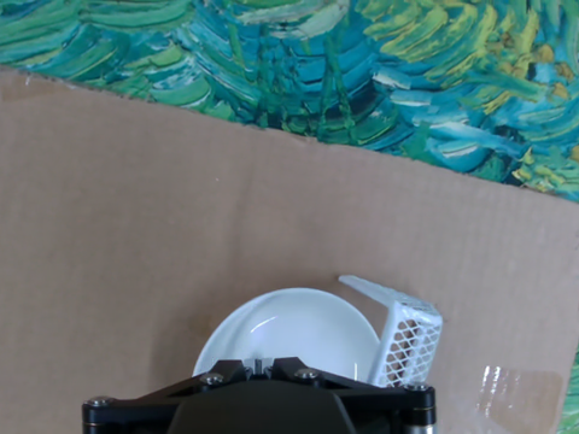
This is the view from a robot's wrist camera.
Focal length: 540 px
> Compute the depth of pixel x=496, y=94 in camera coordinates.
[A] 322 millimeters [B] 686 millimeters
[A] 322 millimeters
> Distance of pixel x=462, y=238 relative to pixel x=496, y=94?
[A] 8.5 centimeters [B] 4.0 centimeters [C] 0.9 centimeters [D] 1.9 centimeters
[A] 8.5 centimeters
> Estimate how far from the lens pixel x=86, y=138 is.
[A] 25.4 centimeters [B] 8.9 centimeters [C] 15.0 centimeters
[A] 25.4 centimeters
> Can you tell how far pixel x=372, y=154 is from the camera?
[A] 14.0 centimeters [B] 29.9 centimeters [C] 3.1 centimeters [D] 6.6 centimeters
[B] 29.9 centimeters
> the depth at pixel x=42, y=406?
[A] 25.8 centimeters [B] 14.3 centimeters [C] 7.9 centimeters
[A] 25.8 centimeters
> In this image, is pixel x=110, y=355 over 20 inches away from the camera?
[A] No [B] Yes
[A] No
